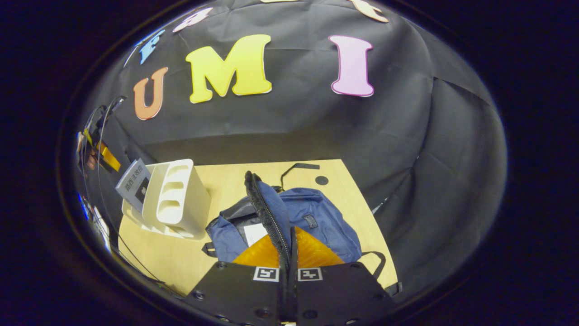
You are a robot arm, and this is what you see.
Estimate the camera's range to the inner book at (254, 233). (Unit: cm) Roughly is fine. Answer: Roughly 37 cm
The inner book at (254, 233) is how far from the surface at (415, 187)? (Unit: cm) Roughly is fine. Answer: Roughly 84 cm
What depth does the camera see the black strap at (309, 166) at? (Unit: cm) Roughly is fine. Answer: Roughly 68 cm
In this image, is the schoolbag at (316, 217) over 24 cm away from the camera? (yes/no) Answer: Yes
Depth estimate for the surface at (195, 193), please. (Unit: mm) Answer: Roughly 403 mm
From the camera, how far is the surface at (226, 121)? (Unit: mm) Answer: Roughly 542 mm
